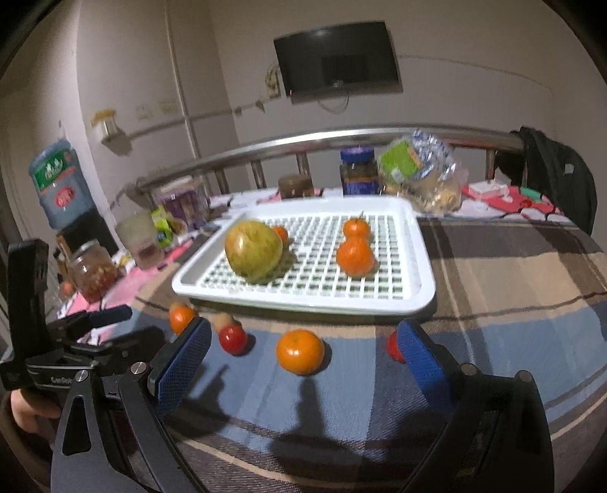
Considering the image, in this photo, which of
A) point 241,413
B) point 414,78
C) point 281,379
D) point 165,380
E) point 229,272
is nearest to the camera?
point 165,380

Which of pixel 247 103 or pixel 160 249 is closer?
pixel 160 249

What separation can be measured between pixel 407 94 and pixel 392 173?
4.228 ft

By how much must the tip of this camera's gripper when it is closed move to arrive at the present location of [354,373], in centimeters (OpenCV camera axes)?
(4.5, 6.7, 4.8)

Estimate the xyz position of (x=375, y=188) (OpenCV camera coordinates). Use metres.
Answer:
(0.132, -0.115, 0.391)

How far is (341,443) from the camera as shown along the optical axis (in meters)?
0.127

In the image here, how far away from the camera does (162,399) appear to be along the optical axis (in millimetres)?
60

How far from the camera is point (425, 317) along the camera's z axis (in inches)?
8.14

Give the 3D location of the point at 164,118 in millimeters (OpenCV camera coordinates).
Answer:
(-757, -747, 966)

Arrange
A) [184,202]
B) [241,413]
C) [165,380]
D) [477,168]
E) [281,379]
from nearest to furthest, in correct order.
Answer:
[165,380], [241,413], [281,379], [184,202], [477,168]

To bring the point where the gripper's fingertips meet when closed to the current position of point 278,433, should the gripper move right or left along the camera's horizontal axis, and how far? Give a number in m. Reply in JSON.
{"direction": "left", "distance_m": 0.019}

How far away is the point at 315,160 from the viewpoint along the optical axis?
159.3 cm

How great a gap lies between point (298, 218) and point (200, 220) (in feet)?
0.820

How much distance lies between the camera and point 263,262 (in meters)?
0.266

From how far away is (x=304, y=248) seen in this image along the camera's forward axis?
13.37 inches

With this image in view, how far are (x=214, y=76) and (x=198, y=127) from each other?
503 mm

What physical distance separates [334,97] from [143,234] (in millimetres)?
1482

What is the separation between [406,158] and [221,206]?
483mm

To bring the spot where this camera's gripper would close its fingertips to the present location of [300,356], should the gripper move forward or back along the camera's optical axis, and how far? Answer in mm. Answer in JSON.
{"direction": "forward", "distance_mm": 46}

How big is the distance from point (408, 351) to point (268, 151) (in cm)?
62.9

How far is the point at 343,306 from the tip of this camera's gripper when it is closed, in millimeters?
77

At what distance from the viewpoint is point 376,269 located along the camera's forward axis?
0.270m

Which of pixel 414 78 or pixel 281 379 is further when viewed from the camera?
pixel 414 78

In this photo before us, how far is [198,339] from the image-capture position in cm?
9.4

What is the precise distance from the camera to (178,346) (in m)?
0.082

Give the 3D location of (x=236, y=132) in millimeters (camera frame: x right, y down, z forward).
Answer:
(-521, -960, 1628)
